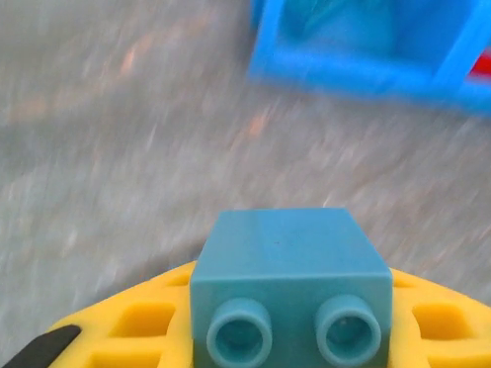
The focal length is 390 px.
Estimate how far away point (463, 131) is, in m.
0.37
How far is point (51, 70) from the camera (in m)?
0.29
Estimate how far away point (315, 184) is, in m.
0.32
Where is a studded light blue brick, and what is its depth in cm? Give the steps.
Position in the image: (292, 286)
Edge pixels: (191, 293), (392, 286)
Size in pixels = √((392 − 191)² + (293 − 286)²) = 201 px
True size ≈ 3.4 cm
Depth = focal length × true size ÷ size in pixels = 390 × 3.4 ÷ 201 = 6.6 cm
